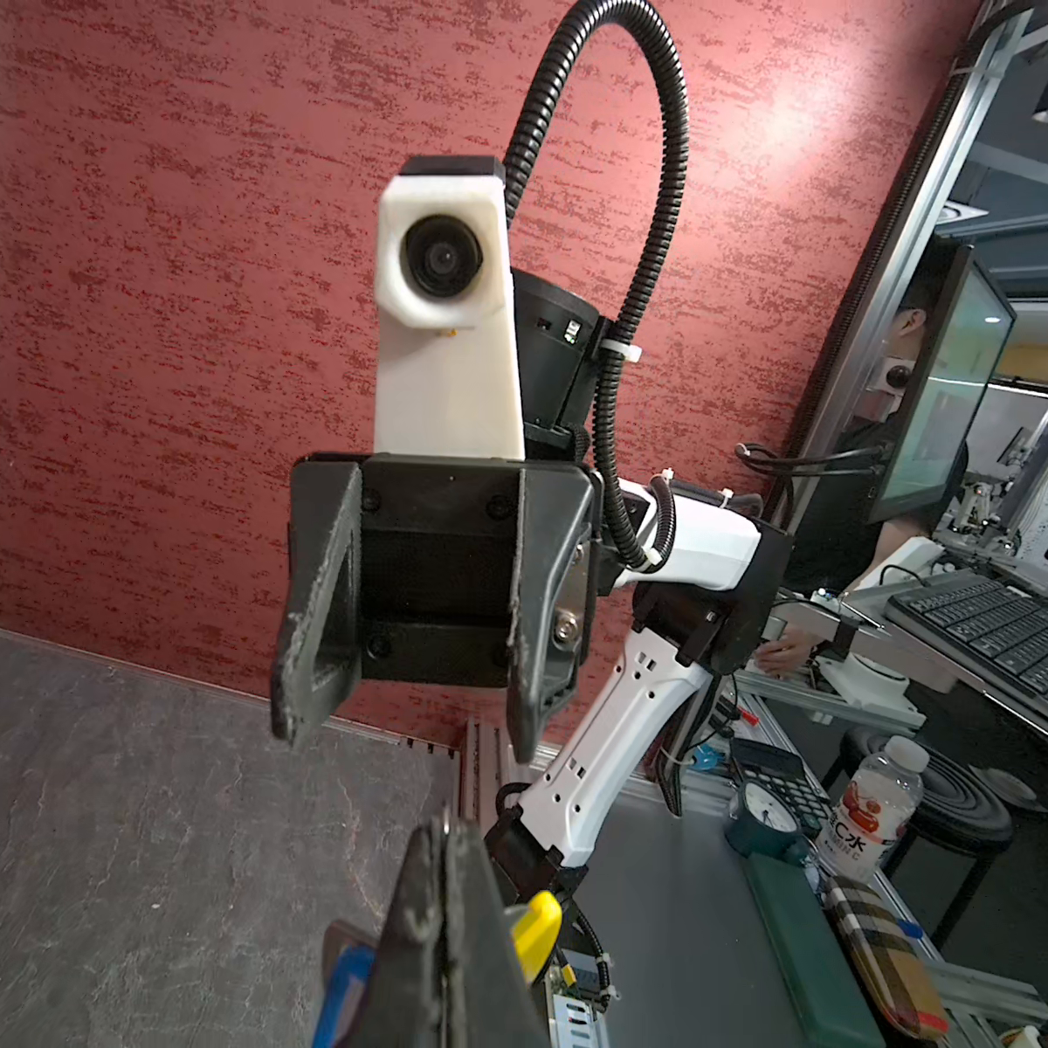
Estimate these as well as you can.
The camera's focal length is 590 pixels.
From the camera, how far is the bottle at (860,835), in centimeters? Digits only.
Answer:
71.9
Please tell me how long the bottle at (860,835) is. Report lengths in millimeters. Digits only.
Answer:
180
